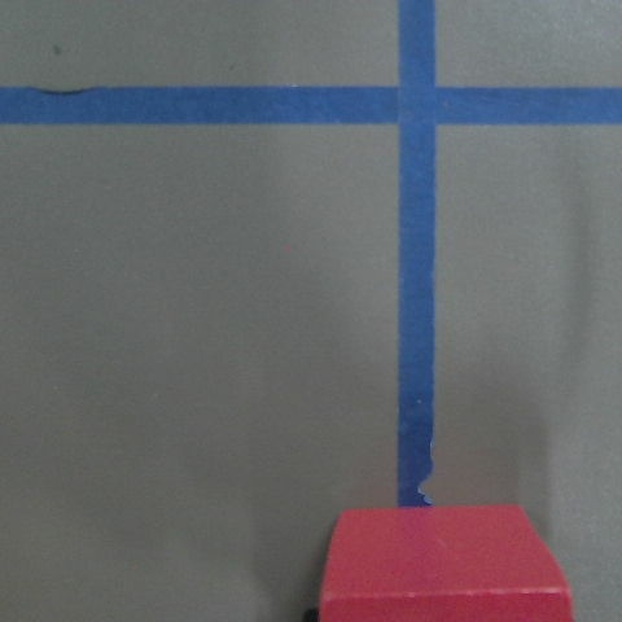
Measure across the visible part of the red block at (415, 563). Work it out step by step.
True size ≈ 5.1 cm
Edge pixels: (325, 563), (556, 563)
Size in pixels = 556 - 325 = 231 px
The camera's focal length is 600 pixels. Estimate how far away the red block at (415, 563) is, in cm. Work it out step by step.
Depth = focal length × true size / size in pixels = 600 × 5.1 / 231 = 13.2 cm
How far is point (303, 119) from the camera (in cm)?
16.4
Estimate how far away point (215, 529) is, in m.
0.169
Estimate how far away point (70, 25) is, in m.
0.163
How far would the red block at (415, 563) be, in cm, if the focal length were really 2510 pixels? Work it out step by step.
Depth = focal length × true size / size in pixels = 2510 × 5.1 / 231 = 55.4 cm
